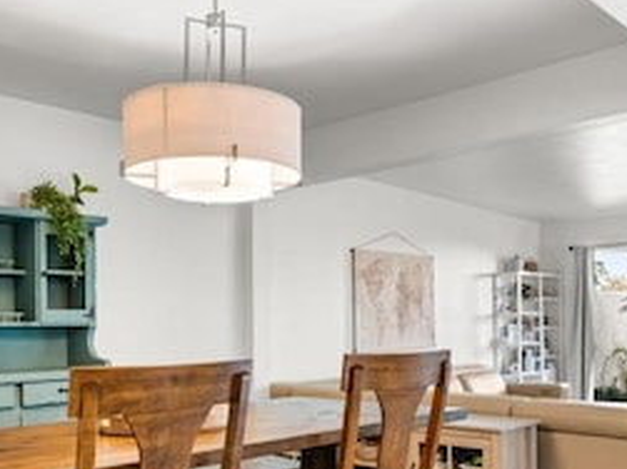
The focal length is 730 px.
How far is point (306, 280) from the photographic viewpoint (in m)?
5.78

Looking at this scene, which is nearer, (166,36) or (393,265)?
(166,36)

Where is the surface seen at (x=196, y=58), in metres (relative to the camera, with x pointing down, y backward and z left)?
(-0.84, -3.73, 0.57)

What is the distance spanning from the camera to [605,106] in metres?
3.51

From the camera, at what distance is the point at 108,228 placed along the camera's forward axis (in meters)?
4.61

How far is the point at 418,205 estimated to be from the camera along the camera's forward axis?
7.02 meters

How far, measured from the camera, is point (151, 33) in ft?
11.2

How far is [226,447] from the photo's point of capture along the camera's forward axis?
1.96 meters

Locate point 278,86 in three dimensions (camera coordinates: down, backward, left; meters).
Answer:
(-0.79, -4.15, 0.18)

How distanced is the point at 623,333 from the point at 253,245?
5141 mm

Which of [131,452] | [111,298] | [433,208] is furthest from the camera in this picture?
[433,208]

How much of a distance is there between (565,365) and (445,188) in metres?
3.02

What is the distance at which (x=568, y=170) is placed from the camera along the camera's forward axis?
19.5 feet

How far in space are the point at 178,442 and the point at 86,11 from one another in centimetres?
208

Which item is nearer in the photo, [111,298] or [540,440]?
[540,440]

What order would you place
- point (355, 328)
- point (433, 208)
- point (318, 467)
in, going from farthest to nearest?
point (433, 208)
point (355, 328)
point (318, 467)

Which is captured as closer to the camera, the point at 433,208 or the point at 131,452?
the point at 131,452

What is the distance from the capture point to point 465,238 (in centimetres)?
762

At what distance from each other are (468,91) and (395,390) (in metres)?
2.26

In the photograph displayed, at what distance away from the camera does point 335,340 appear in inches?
234

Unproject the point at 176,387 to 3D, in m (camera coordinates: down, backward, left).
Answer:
(0.39, -1.80, 0.34)

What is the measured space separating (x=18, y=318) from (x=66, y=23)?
153 cm

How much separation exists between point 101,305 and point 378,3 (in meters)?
2.49
